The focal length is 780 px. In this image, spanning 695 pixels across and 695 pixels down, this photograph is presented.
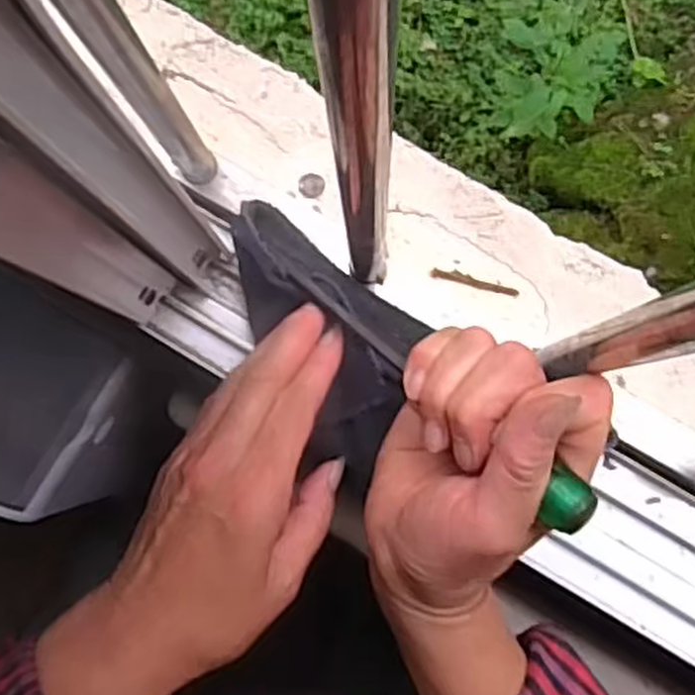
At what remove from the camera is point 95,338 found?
18.83 inches

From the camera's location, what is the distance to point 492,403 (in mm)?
308

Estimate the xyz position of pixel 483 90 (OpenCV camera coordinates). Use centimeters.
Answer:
(47.7, -89.8, 262.9)

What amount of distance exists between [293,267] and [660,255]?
2.046 m

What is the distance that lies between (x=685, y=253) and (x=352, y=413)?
78.85 inches

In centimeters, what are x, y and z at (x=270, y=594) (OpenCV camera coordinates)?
(-3.2, 10.5, 35.4)

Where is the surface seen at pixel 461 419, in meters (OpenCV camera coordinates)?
(0.045, 0.027, 0.309)

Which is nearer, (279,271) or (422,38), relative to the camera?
(279,271)

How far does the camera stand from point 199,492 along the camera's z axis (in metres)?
0.346

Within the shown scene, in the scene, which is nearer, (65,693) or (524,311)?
(65,693)

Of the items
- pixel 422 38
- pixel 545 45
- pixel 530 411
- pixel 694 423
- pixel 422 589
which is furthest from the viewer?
pixel 422 38

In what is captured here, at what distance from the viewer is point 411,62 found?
9.011ft

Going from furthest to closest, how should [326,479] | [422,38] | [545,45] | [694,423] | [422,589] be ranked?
1. [422,38]
2. [545,45]
3. [694,423]
4. [326,479]
5. [422,589]

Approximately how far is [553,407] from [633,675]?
0.270 meters

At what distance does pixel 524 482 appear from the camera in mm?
294

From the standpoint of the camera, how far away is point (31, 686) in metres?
0.341

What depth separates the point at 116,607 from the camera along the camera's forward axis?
350mm

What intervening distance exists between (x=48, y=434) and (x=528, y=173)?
2285mm

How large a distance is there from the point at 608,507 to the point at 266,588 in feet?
0.606

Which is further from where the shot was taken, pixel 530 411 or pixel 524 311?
pixel 524 311

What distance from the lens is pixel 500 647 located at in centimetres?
35.9

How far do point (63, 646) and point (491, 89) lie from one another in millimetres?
2553

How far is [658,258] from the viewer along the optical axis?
7.296 feet
